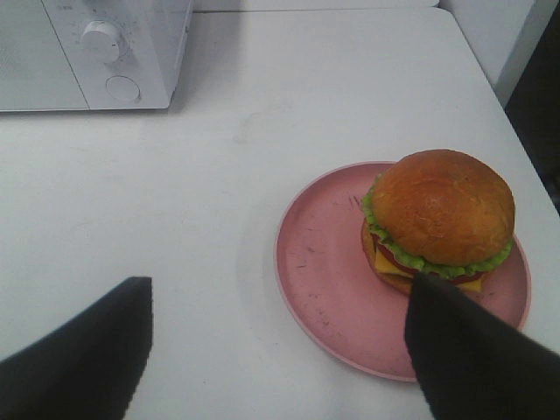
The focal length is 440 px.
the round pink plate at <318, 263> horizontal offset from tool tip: Right by 40 mm.
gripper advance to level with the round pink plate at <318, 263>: 240 mm.
